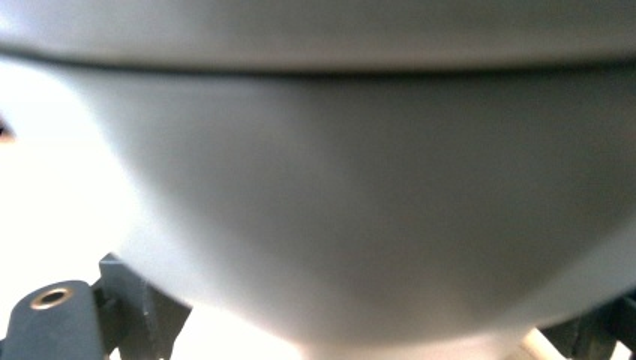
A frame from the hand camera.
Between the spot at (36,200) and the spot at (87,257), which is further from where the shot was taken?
spot at (36,200)
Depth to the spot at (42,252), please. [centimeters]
17.5
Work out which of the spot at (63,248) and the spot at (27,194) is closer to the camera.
spot at (63,248)
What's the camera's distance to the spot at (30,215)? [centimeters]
19.7
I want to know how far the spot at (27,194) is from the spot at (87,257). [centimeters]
8.4
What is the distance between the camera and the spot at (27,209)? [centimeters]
20.1
